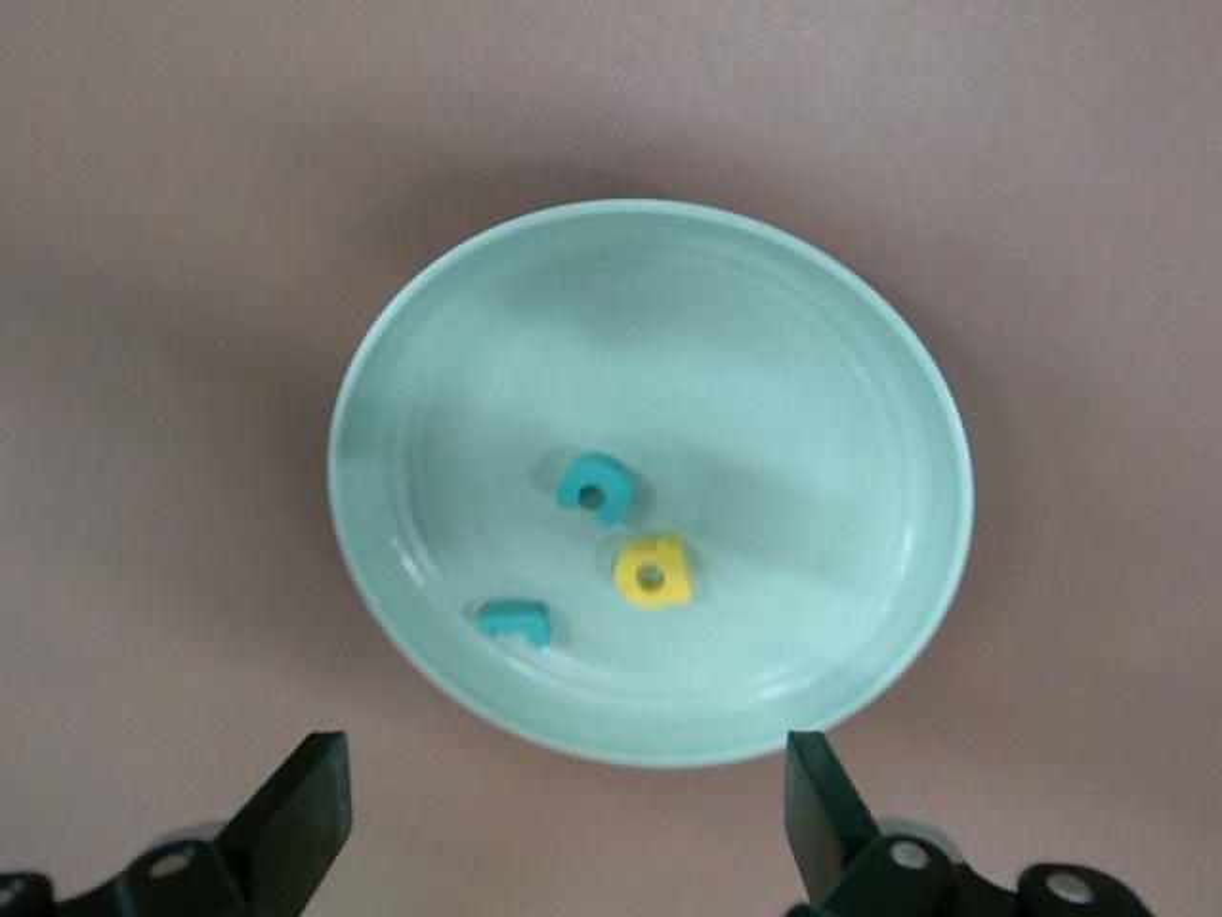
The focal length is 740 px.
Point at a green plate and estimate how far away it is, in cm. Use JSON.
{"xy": [842, 400], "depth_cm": 22.4}
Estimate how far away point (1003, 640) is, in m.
0.260
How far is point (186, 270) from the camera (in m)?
0.235
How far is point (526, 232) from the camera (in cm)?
19.7
